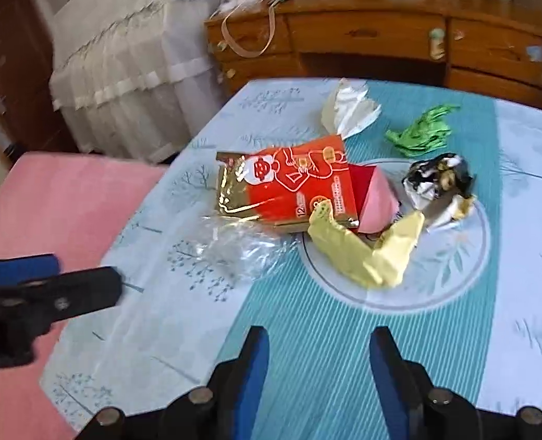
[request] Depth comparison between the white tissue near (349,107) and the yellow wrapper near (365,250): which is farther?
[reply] The white tissue
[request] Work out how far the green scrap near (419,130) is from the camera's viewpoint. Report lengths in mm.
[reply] 340 millimetres
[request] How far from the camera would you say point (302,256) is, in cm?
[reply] 31.9 centimetres
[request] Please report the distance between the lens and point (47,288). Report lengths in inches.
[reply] 3.8 inches
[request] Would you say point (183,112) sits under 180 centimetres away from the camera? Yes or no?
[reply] Yes
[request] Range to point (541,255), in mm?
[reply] 233 millimetres
